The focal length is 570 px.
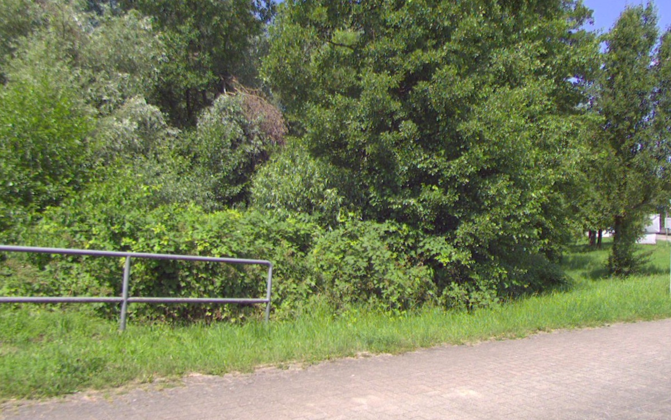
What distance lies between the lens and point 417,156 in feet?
37.5

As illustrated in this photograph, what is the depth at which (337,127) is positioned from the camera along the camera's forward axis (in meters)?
11.7

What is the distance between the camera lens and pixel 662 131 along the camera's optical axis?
833 inches

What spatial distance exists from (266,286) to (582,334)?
4709 mm

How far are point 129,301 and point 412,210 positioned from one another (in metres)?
6.56

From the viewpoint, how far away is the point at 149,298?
6639mm

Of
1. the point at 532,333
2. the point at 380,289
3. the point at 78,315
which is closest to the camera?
the point at 78,315

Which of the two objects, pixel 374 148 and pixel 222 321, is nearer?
pixel 222 321

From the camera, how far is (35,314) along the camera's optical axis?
6.47 m

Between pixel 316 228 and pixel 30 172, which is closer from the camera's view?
pixel 316 228

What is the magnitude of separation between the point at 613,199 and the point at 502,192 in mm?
12645

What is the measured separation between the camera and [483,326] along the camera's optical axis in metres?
7.66

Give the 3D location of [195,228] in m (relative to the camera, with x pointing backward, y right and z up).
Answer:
(-8.83, -2.18, -0.29)

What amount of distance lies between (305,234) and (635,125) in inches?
640

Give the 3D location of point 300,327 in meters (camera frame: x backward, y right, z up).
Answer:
(-6.99, -0.44, -1.41)

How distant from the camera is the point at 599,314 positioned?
28.6ft

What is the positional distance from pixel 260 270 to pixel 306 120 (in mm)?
3937

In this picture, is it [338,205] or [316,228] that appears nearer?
[316,228]

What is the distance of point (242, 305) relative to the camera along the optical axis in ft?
29.5

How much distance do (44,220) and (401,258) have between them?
6219 millimetres

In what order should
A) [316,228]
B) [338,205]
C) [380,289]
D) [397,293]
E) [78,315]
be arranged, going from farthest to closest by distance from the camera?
[338,205] → [316,228] → [380,289] → [397,293] → [78,315]

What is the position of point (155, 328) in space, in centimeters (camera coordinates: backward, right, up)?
(-669, -216, -135)

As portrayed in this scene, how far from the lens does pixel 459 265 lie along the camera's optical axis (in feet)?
38.7
